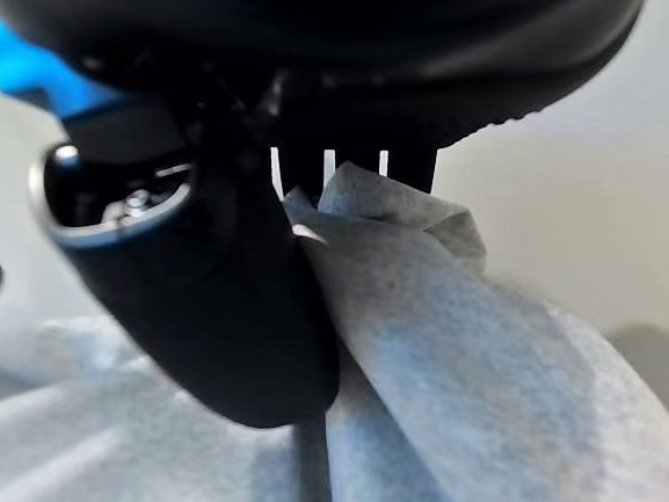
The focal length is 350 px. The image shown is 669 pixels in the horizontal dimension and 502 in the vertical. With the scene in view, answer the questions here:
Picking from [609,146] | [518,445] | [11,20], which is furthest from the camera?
[609,146]

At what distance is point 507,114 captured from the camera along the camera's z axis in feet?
0.25

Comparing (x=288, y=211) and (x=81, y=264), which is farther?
(x=288, y=211)

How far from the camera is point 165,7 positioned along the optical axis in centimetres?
4.8

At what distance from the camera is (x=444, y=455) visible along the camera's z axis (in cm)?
8.7

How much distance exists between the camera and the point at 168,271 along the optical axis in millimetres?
65

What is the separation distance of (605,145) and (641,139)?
2.4cm

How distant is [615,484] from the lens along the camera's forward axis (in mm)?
87

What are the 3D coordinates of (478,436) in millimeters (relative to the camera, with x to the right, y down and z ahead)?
(36, 46, 86)

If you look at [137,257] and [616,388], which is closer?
[137,257]

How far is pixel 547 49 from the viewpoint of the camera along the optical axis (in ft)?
0.20

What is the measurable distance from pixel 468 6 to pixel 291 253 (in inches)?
2.10

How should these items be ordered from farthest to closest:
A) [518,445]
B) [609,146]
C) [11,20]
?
[609,146] → [518,445] → [11,20]

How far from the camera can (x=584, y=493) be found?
0.288 feet

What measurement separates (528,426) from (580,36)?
0.293 feet

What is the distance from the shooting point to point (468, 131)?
8.5 centimetres

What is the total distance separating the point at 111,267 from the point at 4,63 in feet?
0.12

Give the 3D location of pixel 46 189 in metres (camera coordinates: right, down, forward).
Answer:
(-0.050, -0.011, 0.061)

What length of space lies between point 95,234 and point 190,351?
0.107ft

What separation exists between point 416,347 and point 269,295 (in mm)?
41

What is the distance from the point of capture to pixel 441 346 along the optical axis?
0.09 meters

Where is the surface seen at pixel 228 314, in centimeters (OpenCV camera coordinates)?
(-2.2, 1.3, 7.3)
